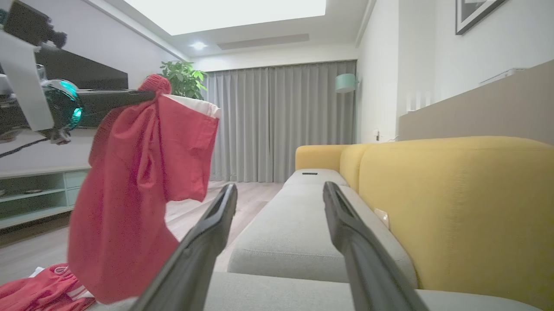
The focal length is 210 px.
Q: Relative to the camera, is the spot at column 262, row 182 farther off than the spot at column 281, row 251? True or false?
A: True
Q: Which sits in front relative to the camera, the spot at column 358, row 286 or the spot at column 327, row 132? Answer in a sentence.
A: Of the spot at column 327, row 132 and the spot at column 358, row 286, the one nearer the lens is the spot at column 358, row 286.
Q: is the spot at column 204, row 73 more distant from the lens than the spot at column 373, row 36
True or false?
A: True
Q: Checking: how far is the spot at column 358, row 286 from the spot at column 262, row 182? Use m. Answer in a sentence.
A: The vector from the spot at column 358, row 286 to the spot at column 262, row 182 has a length of 3.9 meters.
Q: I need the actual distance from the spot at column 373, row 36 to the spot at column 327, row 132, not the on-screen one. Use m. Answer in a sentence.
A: Taking depth into account, the spot at column 373, row 36 and the spot at column 327, row 132 are 1.6 meters apart.
